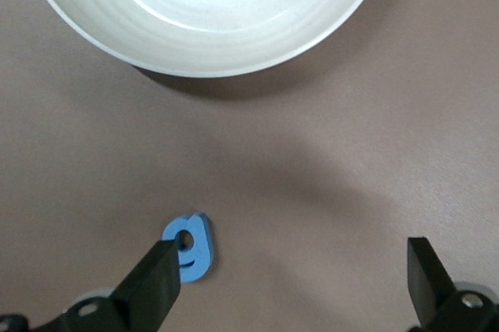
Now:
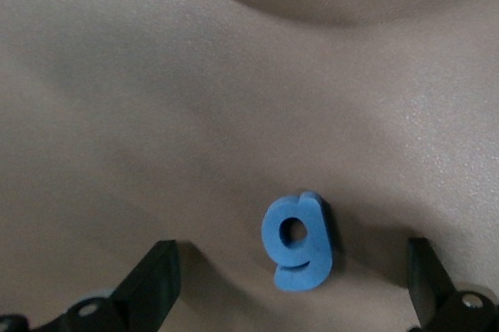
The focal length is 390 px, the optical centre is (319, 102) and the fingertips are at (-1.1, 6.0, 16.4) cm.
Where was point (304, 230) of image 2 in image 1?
[191, 239]
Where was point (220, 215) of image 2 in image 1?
[135, 227]
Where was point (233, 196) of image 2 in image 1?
[144, 213]
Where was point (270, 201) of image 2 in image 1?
[170, 217]
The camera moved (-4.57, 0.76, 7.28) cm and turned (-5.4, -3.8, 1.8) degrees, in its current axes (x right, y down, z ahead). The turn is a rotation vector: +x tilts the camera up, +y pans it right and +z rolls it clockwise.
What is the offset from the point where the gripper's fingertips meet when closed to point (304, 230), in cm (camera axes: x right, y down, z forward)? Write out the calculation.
In image 1: (191, 239)
Lens distortion: small
Without the rotation = (191, 239) rotated by (5.4, 3.8, -1.8) degrees = (226, 200)
Disparity in x = 226 - 304 = -78 px
Pixels from centre = 226 - 319 = -93 px
Depth = (focal length * move right - pixels from centre * move ahead) / disparity = (390 * (-4.57) - (-93) * 7.28) / (-78) = (-1782.3 - (-677.04)) / (-78) = -1105.26 / (-78) = 14.2 cm
Right of the camera = (x - centre x) * depth / focal length = (304 - 319) * 14.2 / 390 = -0.5 cm
Down from the camera = (y - centre y) * depth / focal length = (230 - 102) * 14.2 / 390 = 4.7 cm
From the fingertips = (right, down, depth) - fingertips = (-0.5, 4.7, 14.2) - (-1.1, 6.0, 16.4) = (0.6, -1.3, -2.2) cm
Between the fingers? maybe
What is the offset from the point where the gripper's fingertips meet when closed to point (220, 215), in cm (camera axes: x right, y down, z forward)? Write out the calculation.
In image 1: (135, 227)
Lens distortion: small
Without the rotation = (135, 227) rotated by (5.4, 3.8, -1.8) degrees = (173, 190)
Disparity in x = 173 - 220 = -47 px
Pixels from centre = 173 - 319 = -146 px
Depth = (focal length * move right - pixels from centre * move ahead) / disparity = (390 * (-4.57) - (-146) * 7.28) / (-47) = (-1782.3 - (-1062.88)) / (-47) = -719.42 / (-47) = 15.3 cm
Right of the camera = (x - centre x) * depth / focal length = (220 - 319) * 15.3 / 390 = -3.9 cm
Down from the camera = (y - centre y) * depth / focal length = (215 - 102) * 15.3 / 390 = 4.4 cm
From the fingertips = (right, down, depth) - fingertips = (-3.9, 4.4, 15.3) - (-1.1, 6.0, 16.4) = (-2.8, -1.6, -1.1) cm
Between the fingers? maybe
